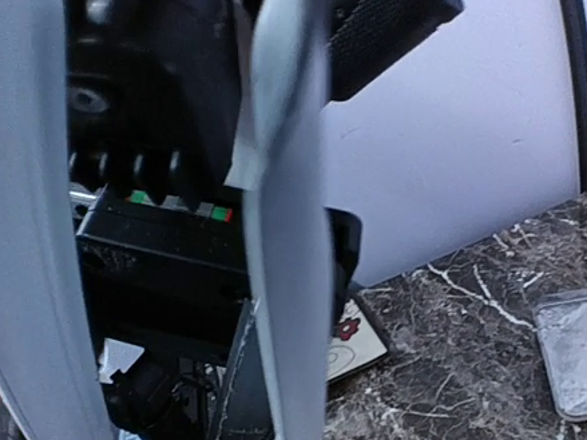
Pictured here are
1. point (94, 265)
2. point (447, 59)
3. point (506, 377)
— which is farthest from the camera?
point (447, 59)

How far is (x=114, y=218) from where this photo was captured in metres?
0.112

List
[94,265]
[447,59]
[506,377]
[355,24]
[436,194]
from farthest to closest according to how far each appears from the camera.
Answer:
[436,194], [447,59], [506,377], [355,24], [94,265]

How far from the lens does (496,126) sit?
2.152 ft

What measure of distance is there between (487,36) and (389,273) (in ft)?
1.308

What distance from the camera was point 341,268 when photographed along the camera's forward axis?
0.396ft

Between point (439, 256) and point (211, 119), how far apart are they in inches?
27.72

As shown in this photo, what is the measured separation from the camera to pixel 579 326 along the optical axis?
17.36 inches

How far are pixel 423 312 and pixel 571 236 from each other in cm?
26.3

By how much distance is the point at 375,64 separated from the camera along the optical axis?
0.146 metres

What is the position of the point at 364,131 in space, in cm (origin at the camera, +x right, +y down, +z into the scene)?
(9.8, -12.3, 62.6)

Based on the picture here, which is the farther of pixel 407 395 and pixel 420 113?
pixel 420 113

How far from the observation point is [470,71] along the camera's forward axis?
0.618 metres

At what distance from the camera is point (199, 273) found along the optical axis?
110 millimetres

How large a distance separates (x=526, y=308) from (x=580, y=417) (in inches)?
7.18

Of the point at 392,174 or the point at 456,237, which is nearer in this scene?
the point at 392,174

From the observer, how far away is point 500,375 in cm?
43.5

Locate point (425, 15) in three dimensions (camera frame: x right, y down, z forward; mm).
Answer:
(41, -64, 129)

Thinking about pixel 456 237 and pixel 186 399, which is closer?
pixel 186 399

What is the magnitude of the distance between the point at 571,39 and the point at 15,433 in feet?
2.676

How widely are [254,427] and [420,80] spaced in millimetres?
602

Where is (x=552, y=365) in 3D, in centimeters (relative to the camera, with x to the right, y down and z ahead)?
(27.3, 15.1, 41.2)

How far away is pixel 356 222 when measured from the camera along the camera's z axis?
124 millimetres
